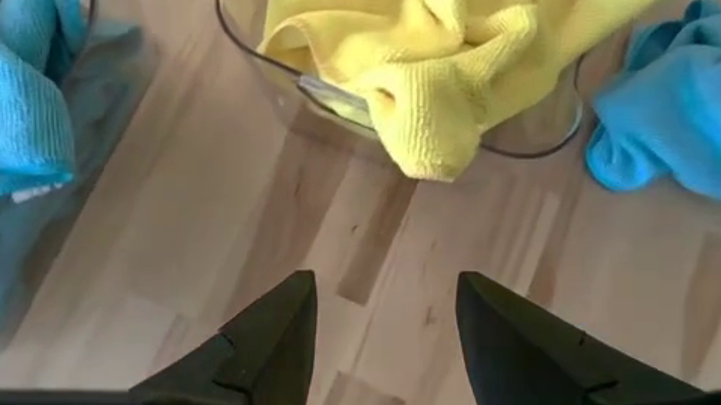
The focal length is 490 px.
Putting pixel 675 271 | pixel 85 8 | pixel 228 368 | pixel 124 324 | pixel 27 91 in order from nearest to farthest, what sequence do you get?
pixel 228 368
pixel 27 91
pixel 85 8
pixel 124 324
pixel 675 271

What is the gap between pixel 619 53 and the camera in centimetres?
33.4

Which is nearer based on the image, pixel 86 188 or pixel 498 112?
pixel 498 112

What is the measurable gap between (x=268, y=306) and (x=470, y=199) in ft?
0.78

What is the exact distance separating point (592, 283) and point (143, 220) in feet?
0.91

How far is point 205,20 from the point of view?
0.32 meters

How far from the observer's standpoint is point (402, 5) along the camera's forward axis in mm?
234

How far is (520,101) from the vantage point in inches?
8.48

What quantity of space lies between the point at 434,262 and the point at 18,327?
0.25m

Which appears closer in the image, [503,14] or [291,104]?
[503,14]

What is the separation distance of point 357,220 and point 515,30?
143 millimetres

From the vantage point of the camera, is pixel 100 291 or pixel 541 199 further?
pixel 541 199

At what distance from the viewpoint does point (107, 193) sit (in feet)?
0.96

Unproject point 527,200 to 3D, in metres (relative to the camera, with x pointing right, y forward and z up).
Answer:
(0.105, 0.309, 0.001)

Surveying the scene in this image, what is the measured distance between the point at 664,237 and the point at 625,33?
141 mm

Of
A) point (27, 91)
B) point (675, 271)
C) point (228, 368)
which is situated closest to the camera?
point (228, 368)

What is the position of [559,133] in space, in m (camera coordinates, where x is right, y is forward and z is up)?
(0.129, 0.320, 0.045)

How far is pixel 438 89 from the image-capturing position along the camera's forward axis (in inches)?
7.24

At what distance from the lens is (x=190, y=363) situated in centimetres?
6.4

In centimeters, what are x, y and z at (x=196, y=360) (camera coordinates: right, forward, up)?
(-2.2, 6.5, -2.2)

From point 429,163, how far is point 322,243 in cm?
13.3

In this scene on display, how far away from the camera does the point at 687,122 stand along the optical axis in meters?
0.28

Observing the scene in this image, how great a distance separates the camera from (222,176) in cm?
29.9
